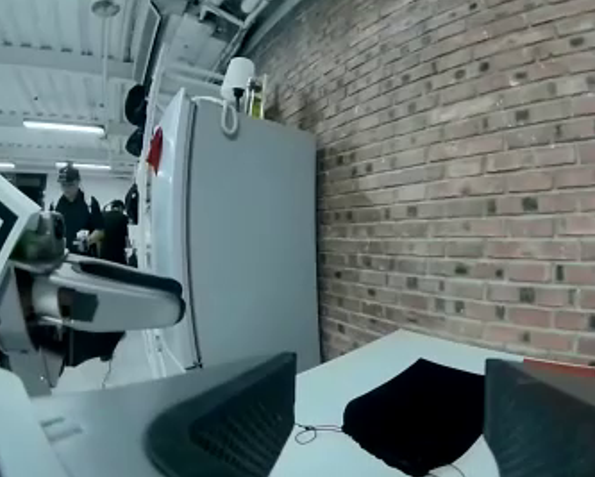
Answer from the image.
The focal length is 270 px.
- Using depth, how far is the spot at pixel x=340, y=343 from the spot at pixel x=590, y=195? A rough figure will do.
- Measured in 3D, the distance from the spot at pixel x=340, y=343 to the spot at pixel x=590, y=195 is 104 centimeters.
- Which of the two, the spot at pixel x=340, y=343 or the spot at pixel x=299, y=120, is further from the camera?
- Seen from the camera, of the spot at pixel x=340, y=343 and the spot at pixel x=299, y=120 the further one is the spot at pixel x=299, y=120.
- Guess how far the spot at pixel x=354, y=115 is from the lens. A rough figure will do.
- From the lens, the spot at pixel x=354, y=115 is about 99 centimeters away.
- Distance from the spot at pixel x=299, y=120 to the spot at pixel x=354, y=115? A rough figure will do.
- The real-world distance between the spot at pixel x=354, y=115 and the spot at pixel x=299, y=120 is approximately 41 centimeters.
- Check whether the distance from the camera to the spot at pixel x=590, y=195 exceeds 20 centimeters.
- Yep
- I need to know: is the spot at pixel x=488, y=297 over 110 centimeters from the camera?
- Nope
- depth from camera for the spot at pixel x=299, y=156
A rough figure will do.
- The spot at pixel x=299, y=156 lies at roughly 105 centimeters from the camera.
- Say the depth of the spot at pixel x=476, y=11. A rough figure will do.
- The depth of the spot at pixel x=476, y=11 is 54 centimeters.
